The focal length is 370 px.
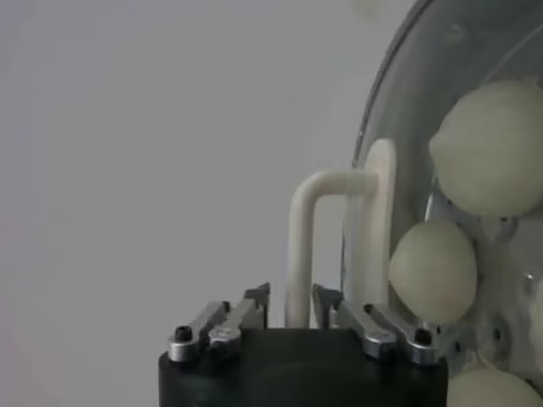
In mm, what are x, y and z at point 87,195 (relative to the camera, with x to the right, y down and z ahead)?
(-277, -12, 553)

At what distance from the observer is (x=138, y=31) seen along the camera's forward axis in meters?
0.563

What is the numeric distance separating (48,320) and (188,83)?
1.356 feet

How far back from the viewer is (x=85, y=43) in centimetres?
55.7

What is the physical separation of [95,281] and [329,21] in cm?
53.6

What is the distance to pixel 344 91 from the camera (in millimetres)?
569

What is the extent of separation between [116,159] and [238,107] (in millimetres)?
201

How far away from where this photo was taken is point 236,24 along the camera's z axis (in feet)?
1.870

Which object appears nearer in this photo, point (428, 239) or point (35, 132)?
point (428, 239)

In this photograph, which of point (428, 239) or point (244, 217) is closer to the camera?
point (428, 239)

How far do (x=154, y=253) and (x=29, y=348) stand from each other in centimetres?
22.9

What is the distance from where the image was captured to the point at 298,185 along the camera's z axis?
1.878ft

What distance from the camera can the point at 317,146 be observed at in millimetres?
569

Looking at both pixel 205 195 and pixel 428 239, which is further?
pixel 205 195

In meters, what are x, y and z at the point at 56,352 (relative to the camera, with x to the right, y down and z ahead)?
(-0.319, 0.221, 0.540)

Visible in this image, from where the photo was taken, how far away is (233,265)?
56.3 centimetres

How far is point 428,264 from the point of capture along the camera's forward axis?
258mm
